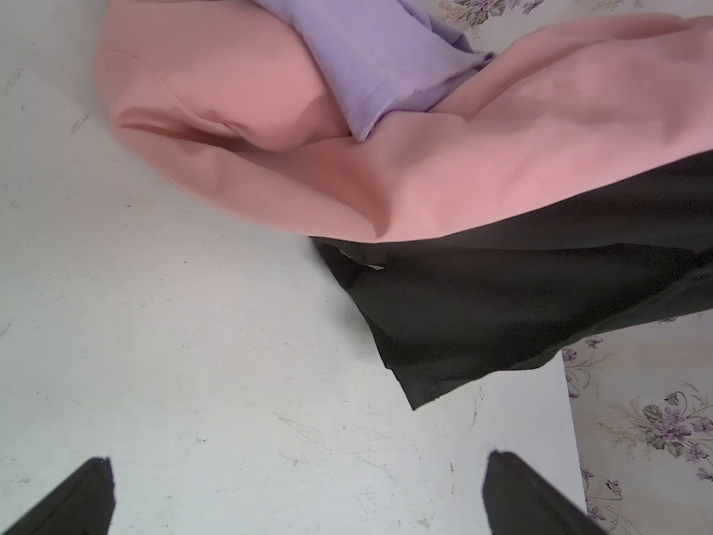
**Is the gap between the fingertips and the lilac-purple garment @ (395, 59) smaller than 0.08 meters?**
no

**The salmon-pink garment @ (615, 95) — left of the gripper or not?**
no

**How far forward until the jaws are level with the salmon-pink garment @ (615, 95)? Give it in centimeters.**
11.1 centimeters

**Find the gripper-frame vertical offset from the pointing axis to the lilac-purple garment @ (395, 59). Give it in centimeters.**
up by 8.5 centimeters

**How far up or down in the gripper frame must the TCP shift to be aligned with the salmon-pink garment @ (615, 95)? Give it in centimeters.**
up by 7.2 centimeters

